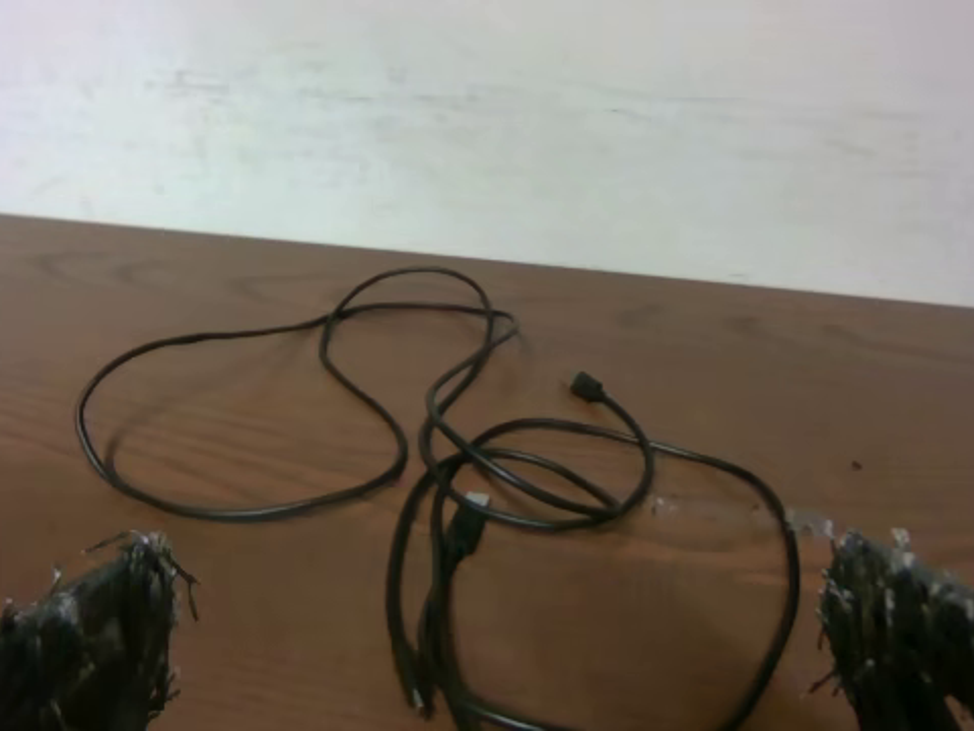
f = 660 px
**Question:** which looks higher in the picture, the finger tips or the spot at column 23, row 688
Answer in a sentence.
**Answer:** The finger tips are higher in the picture.

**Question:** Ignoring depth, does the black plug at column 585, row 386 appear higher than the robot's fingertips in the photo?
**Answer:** Yes.

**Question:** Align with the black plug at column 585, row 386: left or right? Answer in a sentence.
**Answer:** To line up with the black plug at column 585, row 386, the gripper must shift right.

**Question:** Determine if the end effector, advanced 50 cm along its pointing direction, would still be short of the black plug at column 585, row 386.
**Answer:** no

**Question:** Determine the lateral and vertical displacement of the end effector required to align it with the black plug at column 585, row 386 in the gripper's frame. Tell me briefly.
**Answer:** Move 6.4 cm right and 12.1 cm down.

